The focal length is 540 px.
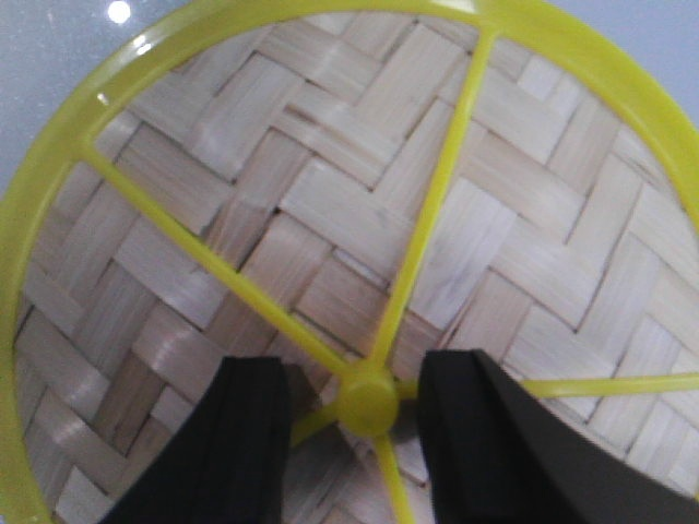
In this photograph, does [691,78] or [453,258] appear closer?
[453,258]

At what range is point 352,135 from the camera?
0.447 ft

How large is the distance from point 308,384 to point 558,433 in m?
0.062

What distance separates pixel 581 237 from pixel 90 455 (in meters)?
0.139

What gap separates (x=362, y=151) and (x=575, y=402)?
0.082 metres

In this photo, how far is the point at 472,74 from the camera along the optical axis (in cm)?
14.0

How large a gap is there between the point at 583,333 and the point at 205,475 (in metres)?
0.098

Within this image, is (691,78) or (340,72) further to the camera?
(691,78)

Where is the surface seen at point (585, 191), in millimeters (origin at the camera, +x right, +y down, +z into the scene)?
(61, -15, 139)

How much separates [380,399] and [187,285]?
55 millimetres

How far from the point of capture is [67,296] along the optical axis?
14.3 cm

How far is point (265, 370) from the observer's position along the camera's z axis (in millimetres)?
104

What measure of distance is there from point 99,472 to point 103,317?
0.134 feet

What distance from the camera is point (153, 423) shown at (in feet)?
0.448

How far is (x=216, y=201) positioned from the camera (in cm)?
13.5

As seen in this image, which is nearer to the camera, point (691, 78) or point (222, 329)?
point (222, 329)

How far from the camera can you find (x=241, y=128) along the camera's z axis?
13.9cm

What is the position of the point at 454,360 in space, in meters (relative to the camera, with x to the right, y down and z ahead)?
(0.022, 0.023, 0.110)

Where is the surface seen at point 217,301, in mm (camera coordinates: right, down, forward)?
(-31, 13, 132)

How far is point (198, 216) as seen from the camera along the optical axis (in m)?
0.135

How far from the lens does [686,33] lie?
0.548 feet
